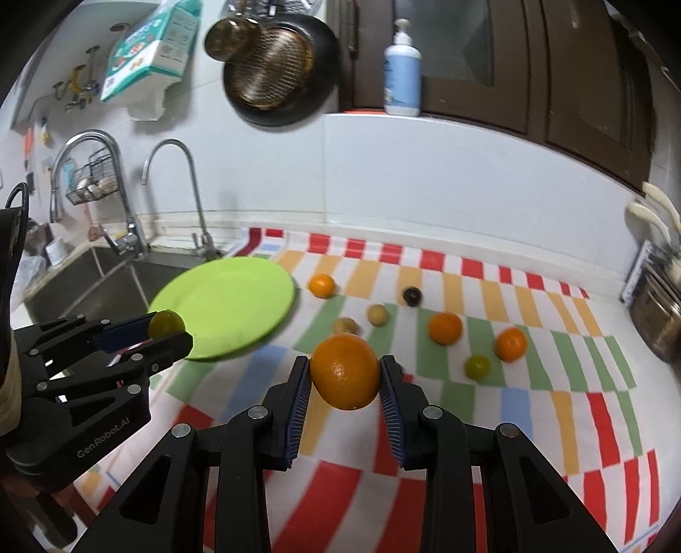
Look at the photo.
1. Jaw opening for the orange near x=344, y=363, in meters? A rough figure will do.
0.03 meters
2. Who's farther from the camera here, the green fruit near x=476, y=367 or the orange near x=344, y=363?
the green fruit
3. How far does the green plate near x=230, y=300 lie from the point of view of this shot, in meters? A rough figure will do.
0.35 meters
